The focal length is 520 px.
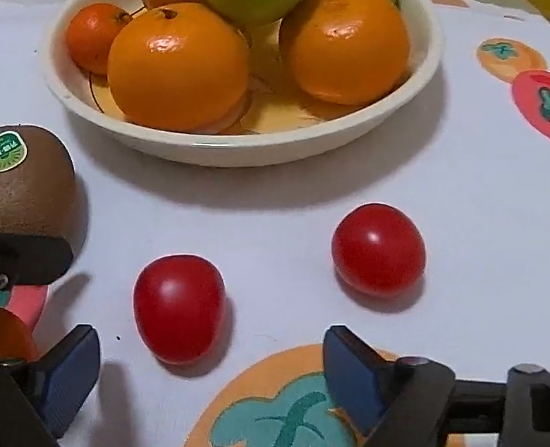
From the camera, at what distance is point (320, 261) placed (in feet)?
0.648

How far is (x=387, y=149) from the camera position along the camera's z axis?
0.233m

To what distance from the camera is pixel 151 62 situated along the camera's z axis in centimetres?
20.1

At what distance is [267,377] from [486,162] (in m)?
0.140

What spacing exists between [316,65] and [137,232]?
0.103 meters

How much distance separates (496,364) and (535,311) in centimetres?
2.9

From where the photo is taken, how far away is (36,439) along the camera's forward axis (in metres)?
0.066

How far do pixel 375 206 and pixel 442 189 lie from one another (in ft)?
0.170

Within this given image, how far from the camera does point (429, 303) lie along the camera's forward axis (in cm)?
18.6

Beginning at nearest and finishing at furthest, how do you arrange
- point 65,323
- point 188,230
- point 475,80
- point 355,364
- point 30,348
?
point 355,364 < point 30,348 < point 65,323 < point 188,230 < point 475,80

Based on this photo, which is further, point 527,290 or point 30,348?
point 527,290

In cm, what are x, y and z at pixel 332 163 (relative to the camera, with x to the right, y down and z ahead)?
(2.5, -2.6, 22.7)

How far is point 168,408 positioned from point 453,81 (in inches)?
8.45

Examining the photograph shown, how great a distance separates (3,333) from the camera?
0.486 feet

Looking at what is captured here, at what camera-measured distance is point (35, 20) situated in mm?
319

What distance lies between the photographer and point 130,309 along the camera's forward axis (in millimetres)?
185

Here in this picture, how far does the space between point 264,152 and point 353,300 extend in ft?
0.207

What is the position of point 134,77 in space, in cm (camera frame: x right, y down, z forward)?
(-5.6, -6.0, 20.3)

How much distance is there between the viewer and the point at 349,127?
19.2cm

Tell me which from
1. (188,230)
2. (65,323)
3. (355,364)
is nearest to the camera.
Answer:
(355,364)

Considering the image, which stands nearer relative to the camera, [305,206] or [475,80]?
[305,206]

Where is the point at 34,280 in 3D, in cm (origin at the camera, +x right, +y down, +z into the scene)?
(-8.1, 2.0, 16.4)

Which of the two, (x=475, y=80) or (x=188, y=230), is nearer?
(x=188, y=230)
